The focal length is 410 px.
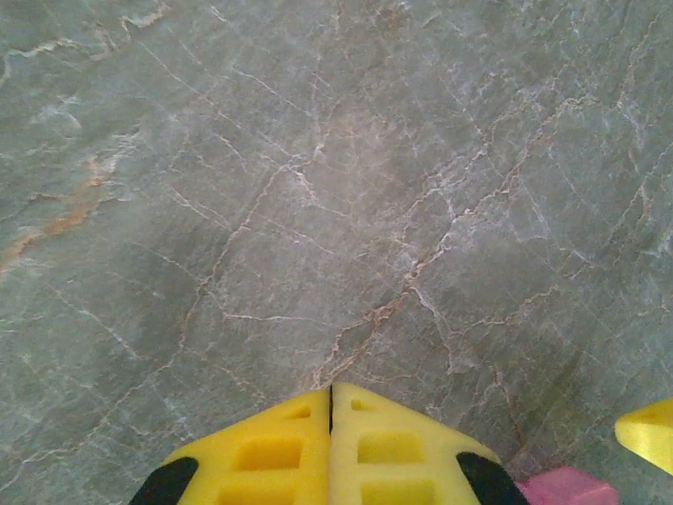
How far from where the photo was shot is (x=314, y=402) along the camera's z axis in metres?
0.079

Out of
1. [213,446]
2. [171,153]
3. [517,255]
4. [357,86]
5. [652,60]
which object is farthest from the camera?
[652,60]

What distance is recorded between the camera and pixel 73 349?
124mm

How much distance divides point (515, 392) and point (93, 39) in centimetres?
20.6

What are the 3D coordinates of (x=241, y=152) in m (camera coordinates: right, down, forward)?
(-0.031, -0.035, 0.142)

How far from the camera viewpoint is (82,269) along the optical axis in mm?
125

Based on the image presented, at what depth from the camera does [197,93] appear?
13.7cm

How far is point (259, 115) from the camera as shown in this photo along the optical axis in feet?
0.472

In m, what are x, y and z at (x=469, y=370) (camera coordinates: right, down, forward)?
(0.057, 0.049, 0.170)

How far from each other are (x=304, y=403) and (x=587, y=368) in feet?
0.562

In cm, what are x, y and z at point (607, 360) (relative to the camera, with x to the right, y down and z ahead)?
(13.2, 5.1, 19.7)

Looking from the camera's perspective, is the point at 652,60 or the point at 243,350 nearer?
the point at 243,350

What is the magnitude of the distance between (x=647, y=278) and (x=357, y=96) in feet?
0.571

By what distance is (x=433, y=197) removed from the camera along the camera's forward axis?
6.56 inches

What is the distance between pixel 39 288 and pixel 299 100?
0.338 feet

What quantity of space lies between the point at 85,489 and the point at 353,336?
0.097 m

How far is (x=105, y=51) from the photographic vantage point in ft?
0.421

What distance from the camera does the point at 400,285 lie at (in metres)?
0.161

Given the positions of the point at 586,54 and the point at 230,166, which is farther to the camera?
the point at 586,54

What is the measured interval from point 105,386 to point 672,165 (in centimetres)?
27.8

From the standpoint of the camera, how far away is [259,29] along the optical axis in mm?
144

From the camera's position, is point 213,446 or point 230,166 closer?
point 213,446

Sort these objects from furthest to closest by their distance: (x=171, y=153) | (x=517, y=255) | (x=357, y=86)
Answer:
1. (x=517, y=255)
2. (x=357, y=86)
3. (x=171, y=153)
